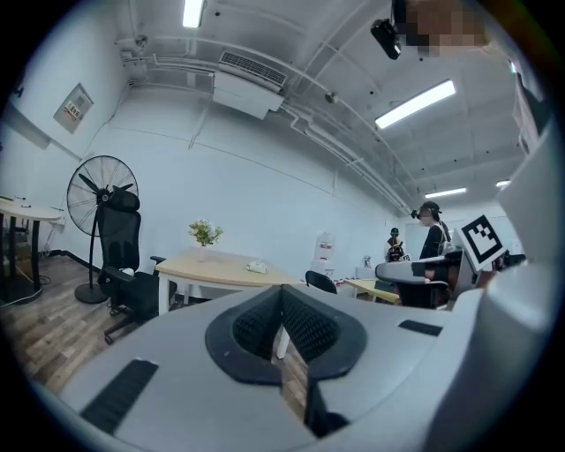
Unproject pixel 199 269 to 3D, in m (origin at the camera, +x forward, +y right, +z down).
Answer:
(0.723, -0.510, 0.290)

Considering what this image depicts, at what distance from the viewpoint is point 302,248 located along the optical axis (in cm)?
208.1

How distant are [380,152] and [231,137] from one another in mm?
3575

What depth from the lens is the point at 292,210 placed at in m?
2.06

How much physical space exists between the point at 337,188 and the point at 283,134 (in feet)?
4.84

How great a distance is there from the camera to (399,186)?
3434mm

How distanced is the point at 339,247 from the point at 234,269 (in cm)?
212.1

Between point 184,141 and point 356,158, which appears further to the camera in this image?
point 356,158

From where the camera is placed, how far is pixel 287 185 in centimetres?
204.5

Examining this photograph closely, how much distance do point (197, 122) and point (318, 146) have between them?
220.6 cm

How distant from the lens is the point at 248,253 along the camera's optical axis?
1720mm

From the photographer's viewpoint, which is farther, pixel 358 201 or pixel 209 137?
pixel 358 201

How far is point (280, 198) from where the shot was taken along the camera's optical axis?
1980mm

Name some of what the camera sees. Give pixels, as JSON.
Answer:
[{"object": "person", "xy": [433, 232]}]

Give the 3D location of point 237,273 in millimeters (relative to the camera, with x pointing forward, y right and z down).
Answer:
(883, -307, 356)

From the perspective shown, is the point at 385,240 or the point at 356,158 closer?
the point at 356,158

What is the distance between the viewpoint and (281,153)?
6.709 ft

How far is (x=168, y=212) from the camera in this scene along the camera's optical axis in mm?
1322
